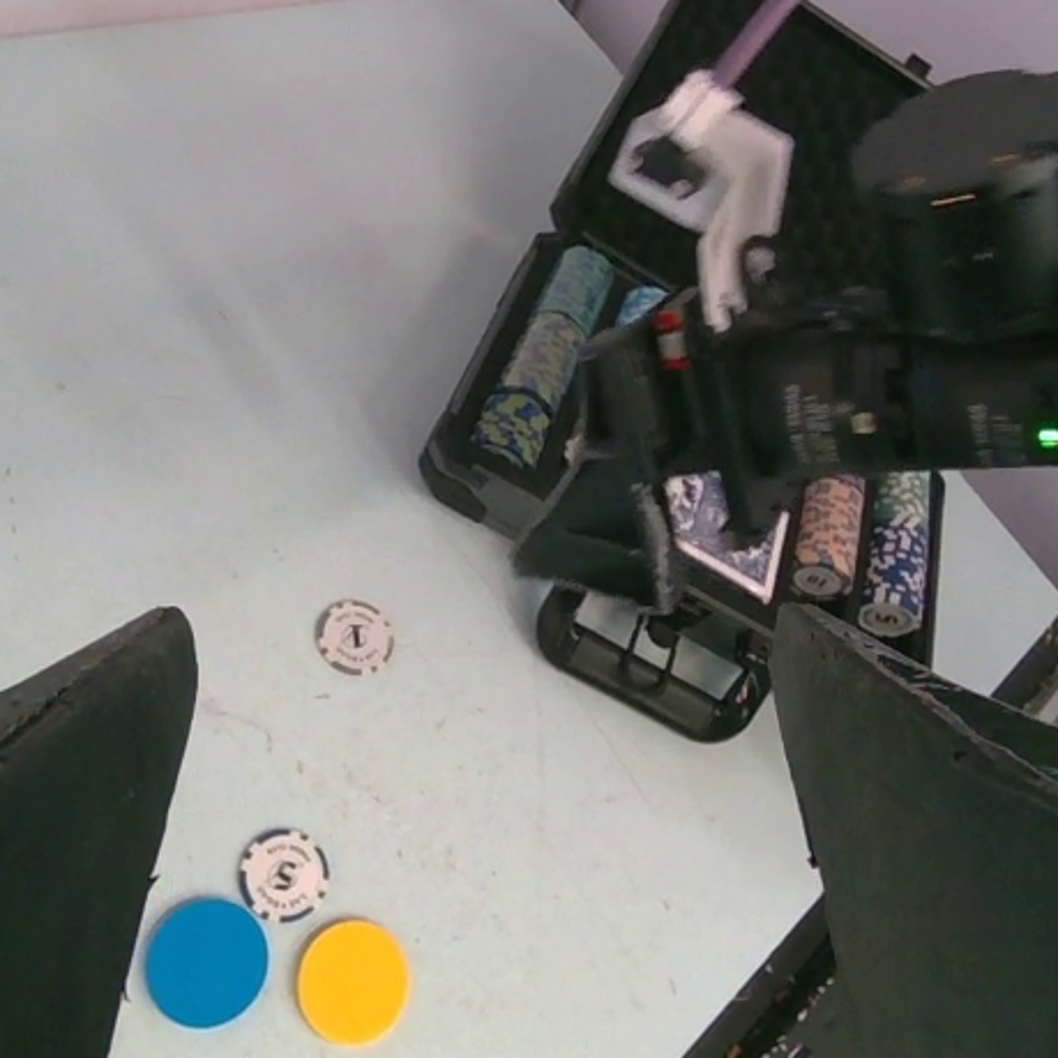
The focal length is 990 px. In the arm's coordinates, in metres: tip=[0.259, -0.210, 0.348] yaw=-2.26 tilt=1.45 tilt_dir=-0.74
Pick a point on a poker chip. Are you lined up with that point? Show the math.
Poker chip: at (286, 867)
Spot straight below the gripper: (182, 948)
Error right in the image ≈ 0.041 m
Error up in the image ≈ 0.037 m
Image right, in the arm's axes = (cos(yaw), sin(yaw)) = (cos(-2.26), sin(-2.26)) = (-0.636, -0.772)
Image up, in the arm's axes = (-sin(yaw), cos(yaw)) = (0.772, -0.636)
Move = error right × image right + error up × image up = 0.041 × (-0.636, -0.772) + 0.037 × (0.772, -0.636) = (0.002, -0.055) m
Target = tip + move = (0.259, -0.210) + (0.002, -0.055) = (0.261, -0.265) m
Distance to move = √(0.002² + (-0.055)²) = 0.055 m
Lined up (within 0.02 m)? 0.055 ≥ 0.02, so no
